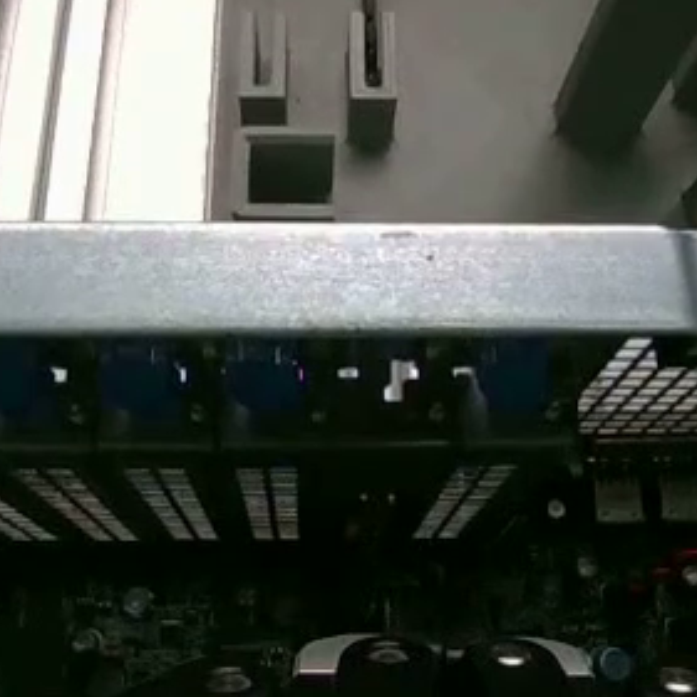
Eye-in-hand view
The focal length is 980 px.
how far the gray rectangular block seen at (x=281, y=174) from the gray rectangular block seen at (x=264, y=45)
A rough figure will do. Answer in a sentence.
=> As the crow flies, the gray rectangular block seen at (x=281, y=174) to the gray rectangular block seen at (x=264, y=45) is 55 mm.
